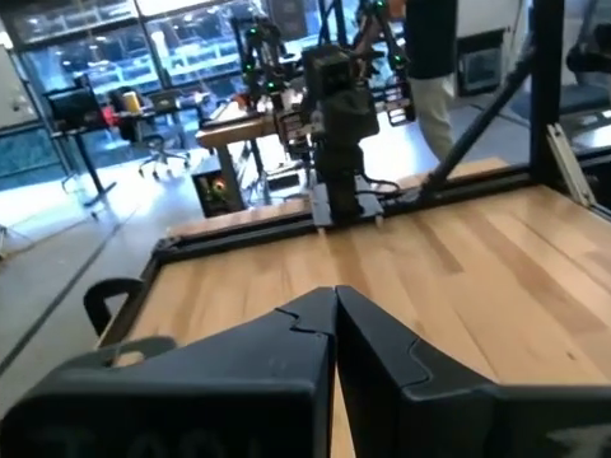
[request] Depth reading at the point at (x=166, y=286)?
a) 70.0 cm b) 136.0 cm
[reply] a)
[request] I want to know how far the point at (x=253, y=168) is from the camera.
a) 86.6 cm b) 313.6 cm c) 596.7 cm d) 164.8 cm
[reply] b)
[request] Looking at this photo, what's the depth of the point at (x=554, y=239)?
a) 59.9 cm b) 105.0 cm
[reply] a)
